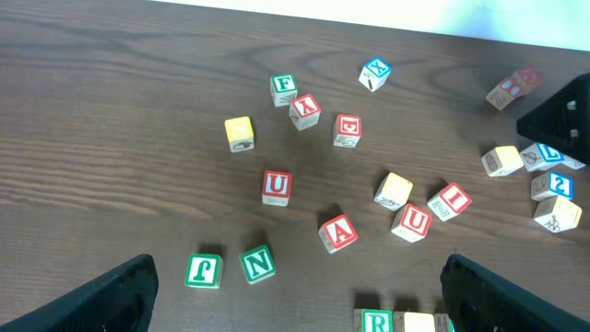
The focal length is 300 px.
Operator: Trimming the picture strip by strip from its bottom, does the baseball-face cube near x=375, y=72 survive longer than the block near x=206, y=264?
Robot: yes
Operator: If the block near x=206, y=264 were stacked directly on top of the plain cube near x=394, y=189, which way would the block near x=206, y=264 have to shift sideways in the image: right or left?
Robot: right
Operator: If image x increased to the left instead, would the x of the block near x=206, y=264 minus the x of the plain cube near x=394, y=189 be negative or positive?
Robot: positive
